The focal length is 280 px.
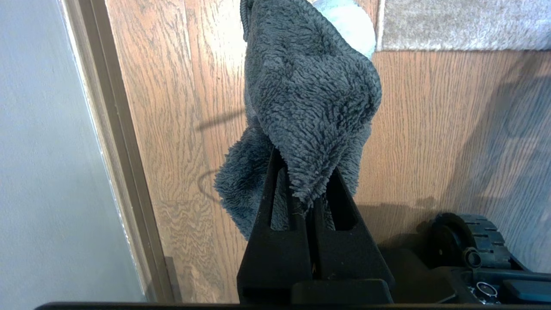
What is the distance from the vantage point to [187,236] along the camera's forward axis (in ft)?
1.937

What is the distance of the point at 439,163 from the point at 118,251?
58.7cm

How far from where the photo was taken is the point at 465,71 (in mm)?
439

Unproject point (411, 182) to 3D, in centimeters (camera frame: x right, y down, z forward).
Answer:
(25.3, 4.1, 52.5)

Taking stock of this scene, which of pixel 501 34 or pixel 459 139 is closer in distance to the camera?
pixel 501 34

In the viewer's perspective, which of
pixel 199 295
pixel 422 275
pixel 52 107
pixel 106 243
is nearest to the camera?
pixel 52 107

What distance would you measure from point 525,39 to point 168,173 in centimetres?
61.2

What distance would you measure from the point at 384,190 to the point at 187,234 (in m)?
0.407

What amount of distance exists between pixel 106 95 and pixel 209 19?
191 millimetres

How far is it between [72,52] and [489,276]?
0.629 m

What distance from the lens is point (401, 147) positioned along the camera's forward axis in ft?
1.627

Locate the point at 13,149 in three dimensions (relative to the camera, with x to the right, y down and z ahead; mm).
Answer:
(-273, -12, 289)

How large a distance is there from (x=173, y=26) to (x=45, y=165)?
255 millimetres

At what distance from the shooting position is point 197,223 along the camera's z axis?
1.889 ft

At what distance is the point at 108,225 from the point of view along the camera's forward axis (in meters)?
0.452

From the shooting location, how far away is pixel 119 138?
17.69 inches

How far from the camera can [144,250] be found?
539 millimetres

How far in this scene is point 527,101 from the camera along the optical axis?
1.497ft

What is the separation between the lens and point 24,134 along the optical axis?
0.301 m

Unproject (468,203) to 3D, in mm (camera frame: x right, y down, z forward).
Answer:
(372, 83, 540)

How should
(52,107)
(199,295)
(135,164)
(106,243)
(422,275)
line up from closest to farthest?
1. (52,107)
2. (422,275)
3. (106,243)
4. (135,164)
5. (199,295)

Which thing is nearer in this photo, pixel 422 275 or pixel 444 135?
pixel 422 275

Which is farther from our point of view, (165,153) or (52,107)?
(165,153)
